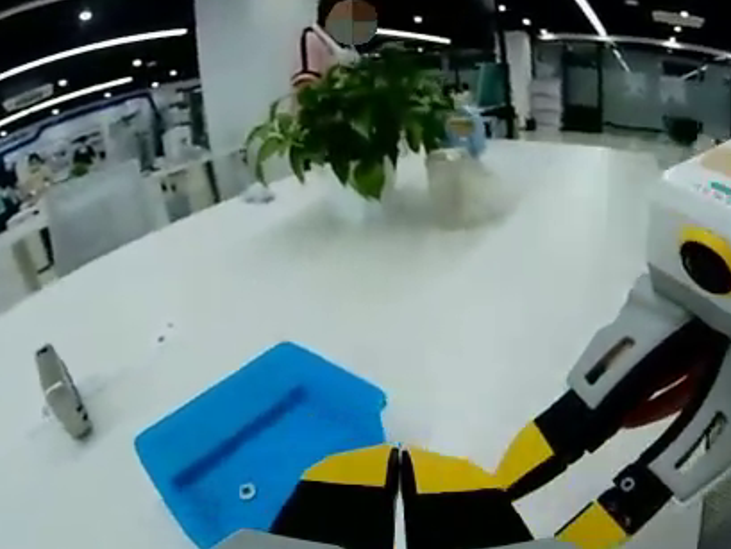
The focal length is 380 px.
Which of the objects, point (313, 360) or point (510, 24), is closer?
point (313, 360)

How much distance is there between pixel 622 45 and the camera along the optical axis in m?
3.679

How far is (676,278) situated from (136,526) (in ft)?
1.232

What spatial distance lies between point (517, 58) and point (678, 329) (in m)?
5.675

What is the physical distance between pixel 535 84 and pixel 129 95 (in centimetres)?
559.3

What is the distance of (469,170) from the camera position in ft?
2.020

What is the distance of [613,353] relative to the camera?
0.129 meters

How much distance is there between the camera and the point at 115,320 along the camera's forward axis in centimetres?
51.1

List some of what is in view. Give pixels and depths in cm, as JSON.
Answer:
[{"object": "washer", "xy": [243, 489], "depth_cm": 24.9}, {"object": "potted plant", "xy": [367, 120], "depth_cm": 55.0}]

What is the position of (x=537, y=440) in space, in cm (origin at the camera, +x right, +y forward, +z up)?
(7.0, 13.5, -7.1)

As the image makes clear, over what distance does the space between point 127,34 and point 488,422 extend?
5.209 m

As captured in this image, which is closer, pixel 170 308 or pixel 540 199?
pixel 170 308

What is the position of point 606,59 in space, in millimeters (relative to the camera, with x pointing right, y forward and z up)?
(3420, 3930, 3110)

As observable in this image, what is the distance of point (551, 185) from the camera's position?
2.727 feet

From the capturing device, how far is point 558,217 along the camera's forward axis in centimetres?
64.7

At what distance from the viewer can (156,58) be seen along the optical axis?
3.765 meters

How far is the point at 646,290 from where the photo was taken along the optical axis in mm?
130

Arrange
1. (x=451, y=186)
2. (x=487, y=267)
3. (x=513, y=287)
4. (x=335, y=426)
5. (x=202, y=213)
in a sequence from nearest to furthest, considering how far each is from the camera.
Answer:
(x=335, y=426) → (x=513, y=287) → (x=487, y=267) → (x=451, y=186) → (x=202, y=213)
